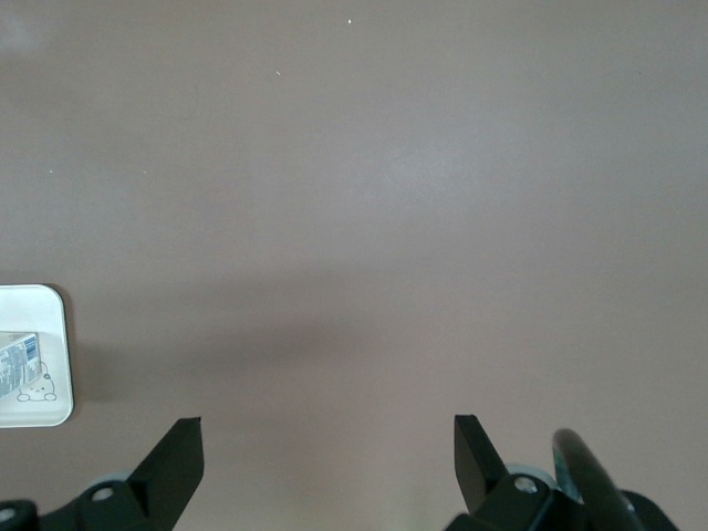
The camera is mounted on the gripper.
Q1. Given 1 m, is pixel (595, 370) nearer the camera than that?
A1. Yes

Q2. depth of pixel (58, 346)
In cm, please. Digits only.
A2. 64.4

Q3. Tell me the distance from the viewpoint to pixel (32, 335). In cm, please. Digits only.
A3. 63.8

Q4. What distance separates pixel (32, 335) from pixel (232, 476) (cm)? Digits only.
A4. 37.2

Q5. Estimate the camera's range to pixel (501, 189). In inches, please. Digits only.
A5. 24.5

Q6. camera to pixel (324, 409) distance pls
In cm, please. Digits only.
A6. 66.2

